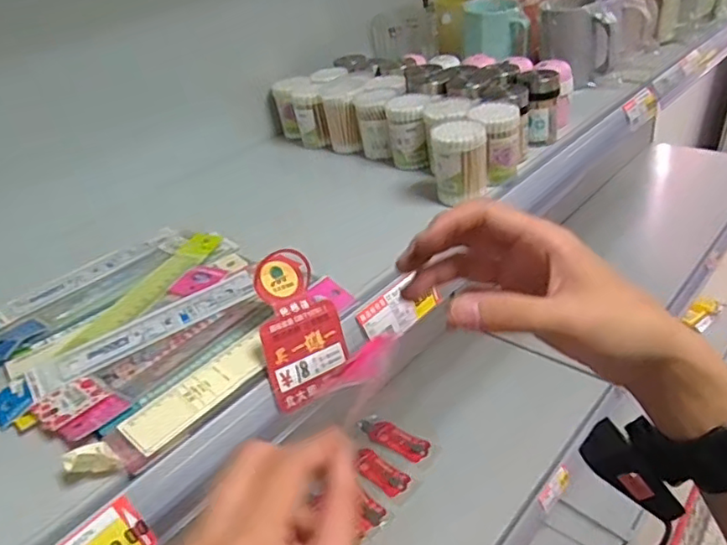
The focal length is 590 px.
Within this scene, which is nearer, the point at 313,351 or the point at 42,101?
the point at 313,351

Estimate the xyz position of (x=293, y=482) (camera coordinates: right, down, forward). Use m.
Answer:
(-0.029, 0.088, 0.248)

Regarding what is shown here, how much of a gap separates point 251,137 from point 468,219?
646 millimetres

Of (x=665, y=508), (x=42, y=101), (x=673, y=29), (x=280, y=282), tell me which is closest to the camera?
(x=665, y=508)

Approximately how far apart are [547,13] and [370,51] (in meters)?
0.265

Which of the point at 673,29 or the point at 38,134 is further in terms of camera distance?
the point at 673,29

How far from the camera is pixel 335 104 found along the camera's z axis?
28.65 inches

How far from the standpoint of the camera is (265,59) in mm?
878

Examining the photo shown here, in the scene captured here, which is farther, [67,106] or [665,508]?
[67,106]

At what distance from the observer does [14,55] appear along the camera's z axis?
2.637 feet

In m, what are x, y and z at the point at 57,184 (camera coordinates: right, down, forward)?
(-0.424, -0.122, 0.841)

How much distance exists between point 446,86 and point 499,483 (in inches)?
28.89

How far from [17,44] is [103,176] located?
19.6cm

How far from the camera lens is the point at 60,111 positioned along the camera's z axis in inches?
33.11

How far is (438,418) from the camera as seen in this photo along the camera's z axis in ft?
3.616

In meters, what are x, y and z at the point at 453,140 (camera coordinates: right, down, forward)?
(0.085, -0.125, 0.555)

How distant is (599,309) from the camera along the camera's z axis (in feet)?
0.963

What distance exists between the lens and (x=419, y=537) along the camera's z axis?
3.244 feet

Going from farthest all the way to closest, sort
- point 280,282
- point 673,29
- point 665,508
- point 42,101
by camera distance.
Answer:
point 673,29 > point 42,101 > point 280,282 > point 665,508

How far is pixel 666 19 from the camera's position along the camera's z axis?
97.1cm

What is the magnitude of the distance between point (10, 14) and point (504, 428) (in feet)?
3.263

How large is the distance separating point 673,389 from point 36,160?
829 mm

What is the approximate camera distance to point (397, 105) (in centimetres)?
66.0
